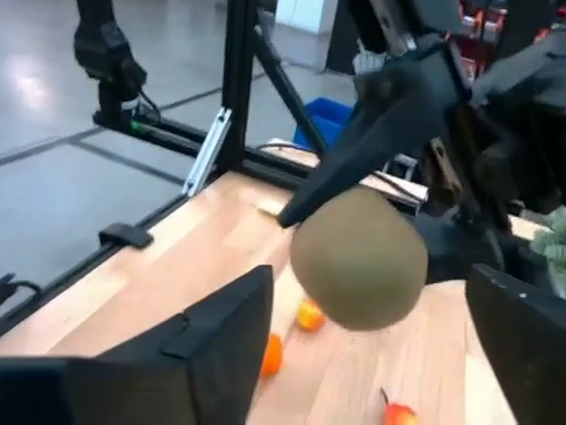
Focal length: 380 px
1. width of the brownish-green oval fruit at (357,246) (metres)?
Approx. 0.043 metres
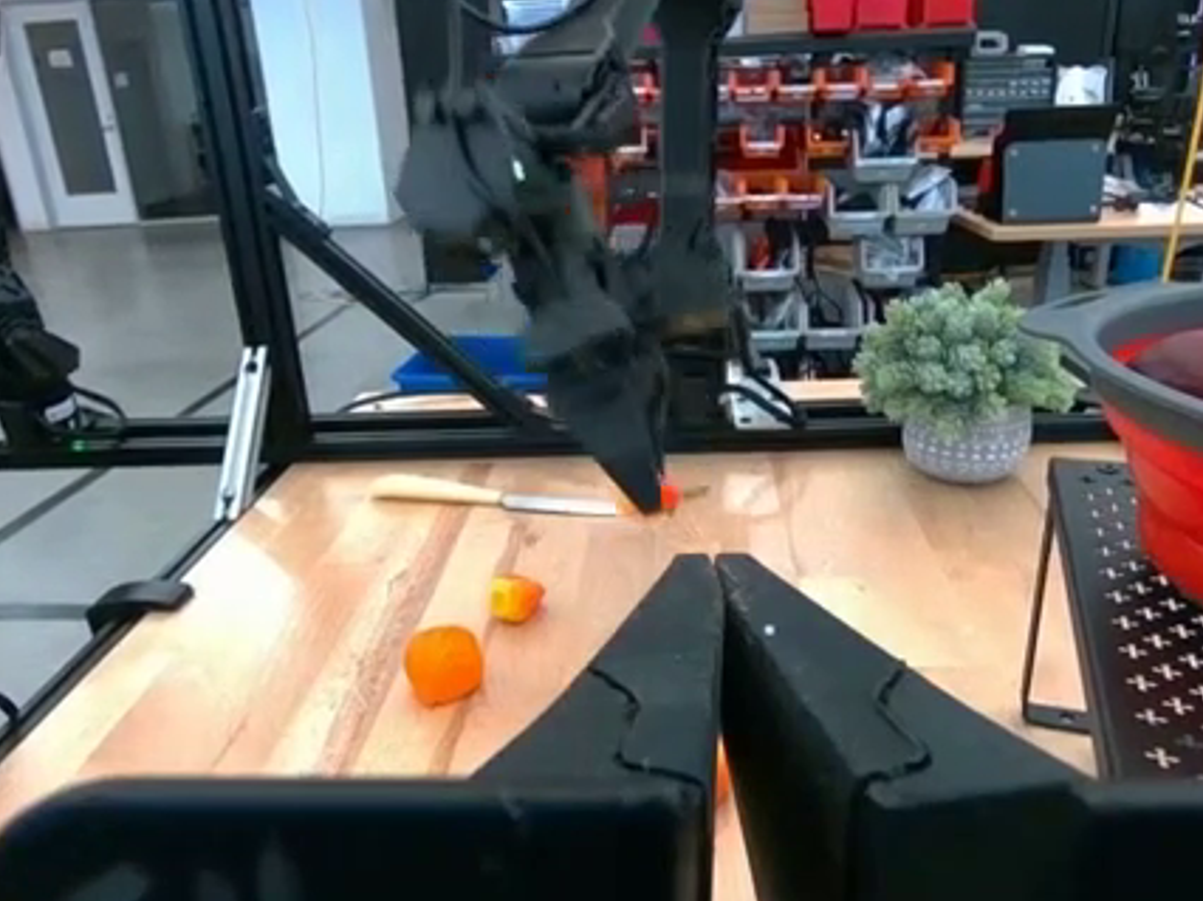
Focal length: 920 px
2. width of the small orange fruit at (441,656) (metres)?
Approx. 0.040 metres
